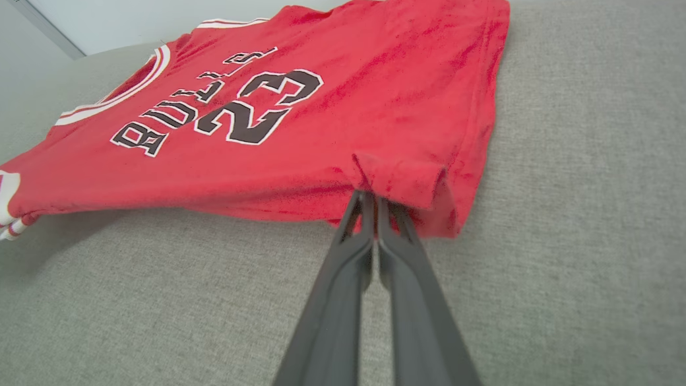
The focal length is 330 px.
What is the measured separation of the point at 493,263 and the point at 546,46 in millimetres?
177

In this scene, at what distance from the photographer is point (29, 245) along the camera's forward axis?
27.8 cm

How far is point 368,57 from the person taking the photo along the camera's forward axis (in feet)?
0.860

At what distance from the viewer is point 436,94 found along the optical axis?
21.4 cm

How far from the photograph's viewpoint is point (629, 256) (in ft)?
0.431

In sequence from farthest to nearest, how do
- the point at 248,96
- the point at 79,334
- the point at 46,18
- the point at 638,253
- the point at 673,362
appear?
the point at 46,18 → the point at 248,96 → the point at 79,334 → the point at 638,253 → the point at 673,362

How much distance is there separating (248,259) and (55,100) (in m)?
0.484

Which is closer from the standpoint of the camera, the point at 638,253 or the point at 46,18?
the point at 638,253

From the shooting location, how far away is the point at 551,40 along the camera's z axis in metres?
0.222

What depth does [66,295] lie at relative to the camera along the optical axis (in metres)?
0.233

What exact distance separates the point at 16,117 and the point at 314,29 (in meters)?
0.482

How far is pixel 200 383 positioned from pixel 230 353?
0.020 metres

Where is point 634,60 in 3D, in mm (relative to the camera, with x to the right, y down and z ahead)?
(192, -87, 188)

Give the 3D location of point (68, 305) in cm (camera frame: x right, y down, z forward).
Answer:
(-18.4, 7.5, 22.9)

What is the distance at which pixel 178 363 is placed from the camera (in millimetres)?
179

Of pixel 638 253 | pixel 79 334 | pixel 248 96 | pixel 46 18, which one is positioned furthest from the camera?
pixel 46 18

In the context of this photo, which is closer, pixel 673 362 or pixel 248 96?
pixel 673 362

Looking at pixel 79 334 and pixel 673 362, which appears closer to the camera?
pixel 673 362

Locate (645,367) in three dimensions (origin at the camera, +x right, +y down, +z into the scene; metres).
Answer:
(0.115, 0.068, 0.112)

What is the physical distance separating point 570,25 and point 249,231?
0.283 m

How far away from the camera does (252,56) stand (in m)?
0.336

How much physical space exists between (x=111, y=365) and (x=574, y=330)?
0.789ft

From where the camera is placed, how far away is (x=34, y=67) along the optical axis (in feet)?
2.741
